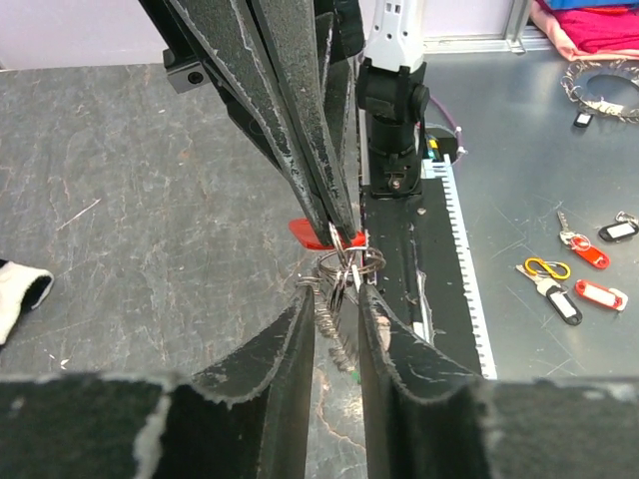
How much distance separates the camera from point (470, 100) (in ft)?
2.29

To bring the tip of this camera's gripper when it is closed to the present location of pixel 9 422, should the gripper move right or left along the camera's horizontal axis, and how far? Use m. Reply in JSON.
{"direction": "left", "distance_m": 0.028}

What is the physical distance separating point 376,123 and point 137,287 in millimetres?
370

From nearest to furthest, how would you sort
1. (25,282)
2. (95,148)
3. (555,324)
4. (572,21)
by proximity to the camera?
(555,324)
(25,282)
(95,148)
(572,21)

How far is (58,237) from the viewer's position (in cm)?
58.7

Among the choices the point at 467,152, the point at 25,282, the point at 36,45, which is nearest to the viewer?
the point at 25,282

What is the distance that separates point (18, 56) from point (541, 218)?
3.259 ft

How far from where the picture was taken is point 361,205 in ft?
1.91

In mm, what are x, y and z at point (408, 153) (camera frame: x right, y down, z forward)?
(127, -122, 606)

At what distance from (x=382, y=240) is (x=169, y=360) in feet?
0.93

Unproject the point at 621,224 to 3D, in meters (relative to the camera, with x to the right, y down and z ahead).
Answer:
(0.382, -0.020, 0.523)

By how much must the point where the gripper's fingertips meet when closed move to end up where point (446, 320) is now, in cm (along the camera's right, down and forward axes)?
(13.5, 7.1, 31.9)

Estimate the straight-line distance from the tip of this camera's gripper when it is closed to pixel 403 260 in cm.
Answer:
38.6

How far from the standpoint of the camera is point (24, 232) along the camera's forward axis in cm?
59.7

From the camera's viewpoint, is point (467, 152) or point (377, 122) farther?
point (467, 152)

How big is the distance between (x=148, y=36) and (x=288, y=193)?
1.576ft

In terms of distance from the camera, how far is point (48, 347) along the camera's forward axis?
0.49 meters

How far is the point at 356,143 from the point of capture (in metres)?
0.65

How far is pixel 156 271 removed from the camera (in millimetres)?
541

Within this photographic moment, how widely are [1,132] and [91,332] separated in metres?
0.46

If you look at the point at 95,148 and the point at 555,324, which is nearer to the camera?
the point at 555,324

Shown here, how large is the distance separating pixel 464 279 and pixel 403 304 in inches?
3.15

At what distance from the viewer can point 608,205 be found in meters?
0.55

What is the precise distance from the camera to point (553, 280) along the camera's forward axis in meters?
0.48

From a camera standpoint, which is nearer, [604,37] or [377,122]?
[377,122]

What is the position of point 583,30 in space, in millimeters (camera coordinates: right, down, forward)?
(467, -370, 734)

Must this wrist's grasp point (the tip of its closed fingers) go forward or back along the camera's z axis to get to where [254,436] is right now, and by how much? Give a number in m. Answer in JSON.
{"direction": "back", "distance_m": 0.099}
